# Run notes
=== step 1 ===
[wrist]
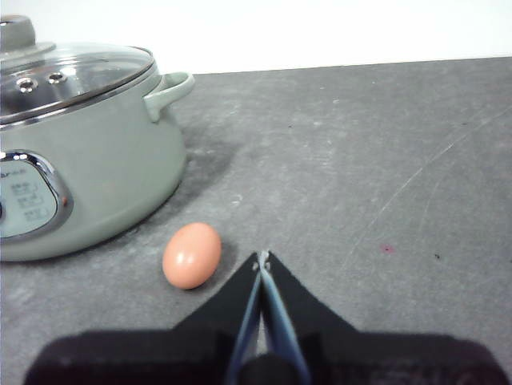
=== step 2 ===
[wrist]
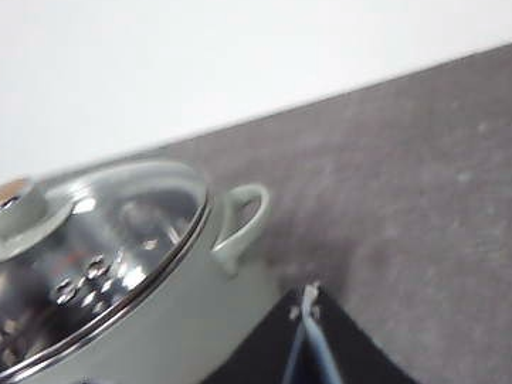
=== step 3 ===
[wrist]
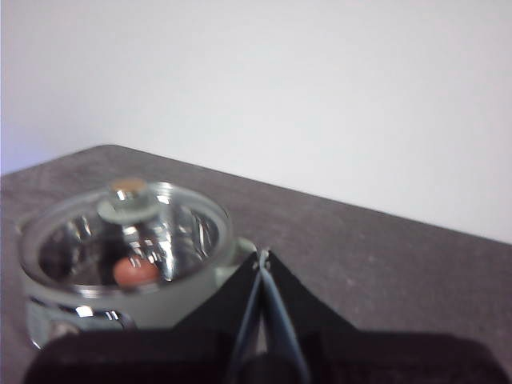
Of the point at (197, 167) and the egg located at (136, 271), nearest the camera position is the egg located at (136, 271).
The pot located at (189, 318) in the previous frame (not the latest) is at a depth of 0.38 metres.
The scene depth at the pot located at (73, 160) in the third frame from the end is 0.28 metres.
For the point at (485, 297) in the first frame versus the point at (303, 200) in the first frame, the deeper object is the point at (303, 200) in the first frame.
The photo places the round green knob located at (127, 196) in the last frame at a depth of 0.40 metres.
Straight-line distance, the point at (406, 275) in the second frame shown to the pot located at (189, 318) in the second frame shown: 0.19 metres.
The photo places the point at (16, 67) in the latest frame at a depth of 1.09 metres.
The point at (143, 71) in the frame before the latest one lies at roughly 0.91 metres from the camera.
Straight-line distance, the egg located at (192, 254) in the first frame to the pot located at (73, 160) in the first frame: 0.12 metres.
